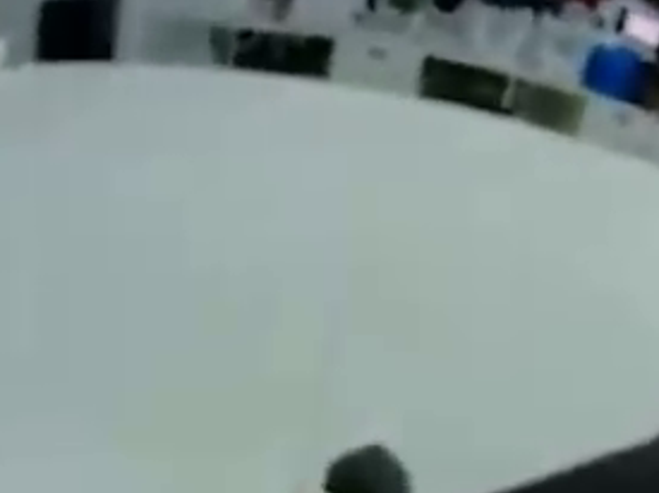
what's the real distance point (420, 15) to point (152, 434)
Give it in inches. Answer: ~227.4in
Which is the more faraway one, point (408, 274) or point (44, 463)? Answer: point (408, 274)
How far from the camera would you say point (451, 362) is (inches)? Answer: ~11.1in
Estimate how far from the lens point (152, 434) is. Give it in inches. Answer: ~8.3in
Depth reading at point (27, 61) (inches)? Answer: ~89.3in
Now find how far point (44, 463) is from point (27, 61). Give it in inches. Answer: ~110.4in
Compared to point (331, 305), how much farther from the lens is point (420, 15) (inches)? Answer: ~192.9in
